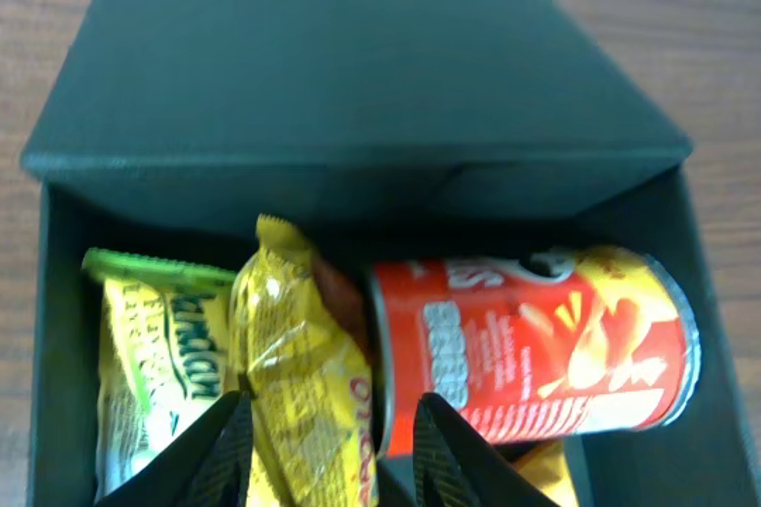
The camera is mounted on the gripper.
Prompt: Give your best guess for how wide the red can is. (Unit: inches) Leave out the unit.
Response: 2.3

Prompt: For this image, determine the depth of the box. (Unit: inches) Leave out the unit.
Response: 5.5

